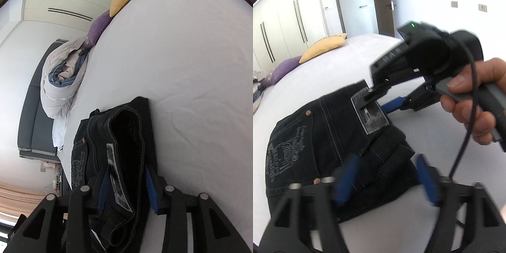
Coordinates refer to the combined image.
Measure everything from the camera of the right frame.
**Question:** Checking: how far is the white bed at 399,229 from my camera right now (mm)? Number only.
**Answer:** 112

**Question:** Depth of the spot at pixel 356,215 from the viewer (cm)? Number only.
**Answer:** 13.1

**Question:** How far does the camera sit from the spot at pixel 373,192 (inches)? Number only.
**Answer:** 5.6

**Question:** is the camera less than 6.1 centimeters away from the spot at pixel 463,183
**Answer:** no

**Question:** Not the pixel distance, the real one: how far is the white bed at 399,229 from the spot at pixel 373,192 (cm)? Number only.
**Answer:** 6.6

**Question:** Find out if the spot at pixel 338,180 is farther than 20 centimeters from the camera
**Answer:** no

